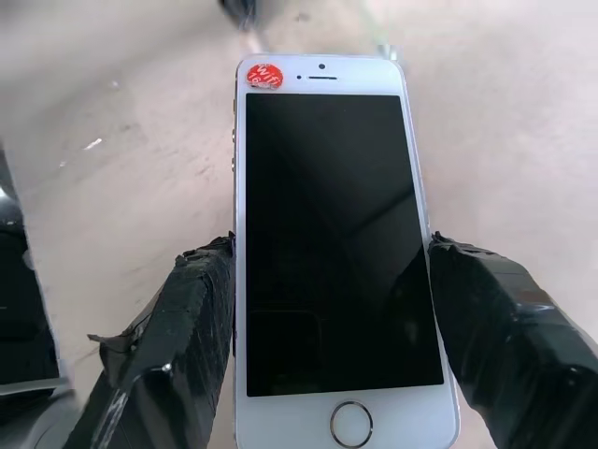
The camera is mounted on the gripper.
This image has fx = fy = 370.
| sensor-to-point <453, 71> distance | 19.0 cm. |
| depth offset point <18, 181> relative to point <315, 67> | 5.9 cm. |
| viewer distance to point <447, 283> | 8.6 cm. |
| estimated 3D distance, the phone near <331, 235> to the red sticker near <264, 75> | 5.5 cm. |
